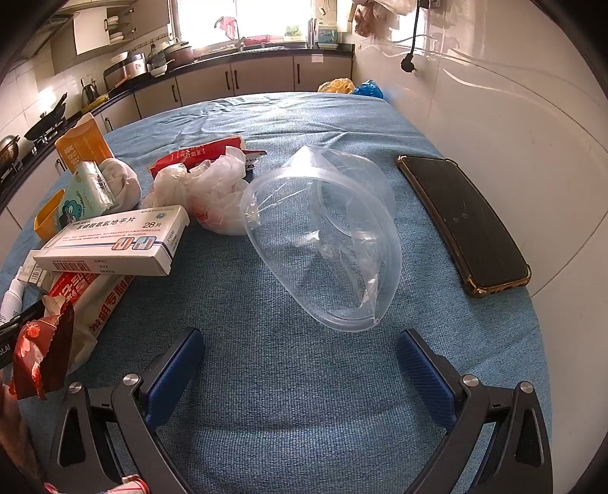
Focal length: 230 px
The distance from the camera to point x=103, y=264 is 93mm.
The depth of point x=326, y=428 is 85mm.
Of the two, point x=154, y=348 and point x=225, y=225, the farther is point x=225, y=225.
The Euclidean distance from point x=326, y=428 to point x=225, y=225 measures 123mm.
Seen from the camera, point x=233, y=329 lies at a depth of 114mm.
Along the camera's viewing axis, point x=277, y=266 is 138mm out.
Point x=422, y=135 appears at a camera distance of 265mm.
